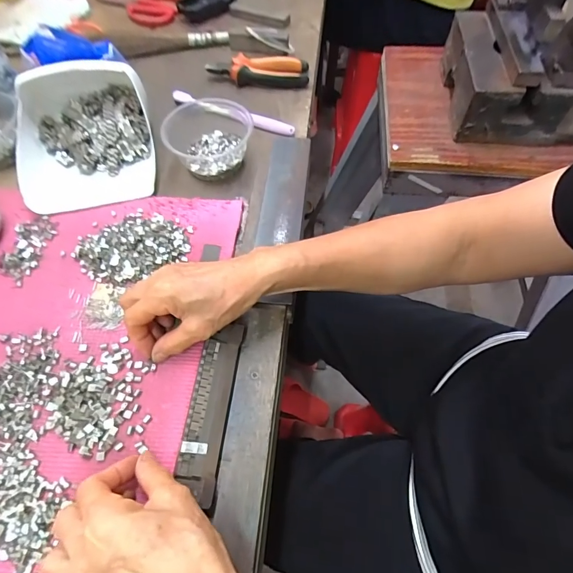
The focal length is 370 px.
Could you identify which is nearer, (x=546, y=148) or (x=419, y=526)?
(x=419, y=526)

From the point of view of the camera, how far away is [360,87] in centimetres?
126.6

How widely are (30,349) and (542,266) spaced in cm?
46.2

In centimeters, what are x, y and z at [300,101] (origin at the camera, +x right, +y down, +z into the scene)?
(2.0, -26.7, 53.7)

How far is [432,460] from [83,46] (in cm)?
70.0

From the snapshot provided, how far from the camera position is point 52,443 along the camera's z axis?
309 millimetres

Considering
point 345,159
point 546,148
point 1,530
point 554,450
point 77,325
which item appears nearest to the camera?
point 554,450

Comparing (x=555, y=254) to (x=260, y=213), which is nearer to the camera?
(x=555, y=254)

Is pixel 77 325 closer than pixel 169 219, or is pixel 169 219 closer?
pixel 77 325

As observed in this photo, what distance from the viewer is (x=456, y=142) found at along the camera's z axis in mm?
540

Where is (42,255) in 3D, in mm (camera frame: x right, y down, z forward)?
(-264, -33, 402)

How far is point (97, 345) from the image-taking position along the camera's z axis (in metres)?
0.349

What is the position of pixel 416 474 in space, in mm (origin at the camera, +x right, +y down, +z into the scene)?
(153, 221, 435)

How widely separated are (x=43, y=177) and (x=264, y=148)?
27.8 centimetres

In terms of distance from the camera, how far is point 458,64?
0.547m

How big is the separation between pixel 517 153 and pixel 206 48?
517 mm

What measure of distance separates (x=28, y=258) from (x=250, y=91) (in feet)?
1.259

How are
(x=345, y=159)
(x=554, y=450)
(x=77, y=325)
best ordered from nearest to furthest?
(x=554, y=450) < (x=77, y=325) < (x=345, y=159)

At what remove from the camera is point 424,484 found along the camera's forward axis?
1.354 feet

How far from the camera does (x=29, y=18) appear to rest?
0.629 meters

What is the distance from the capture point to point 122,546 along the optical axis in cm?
21.3

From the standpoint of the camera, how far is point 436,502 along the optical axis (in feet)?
1.242

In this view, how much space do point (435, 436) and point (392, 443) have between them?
13.0 cm
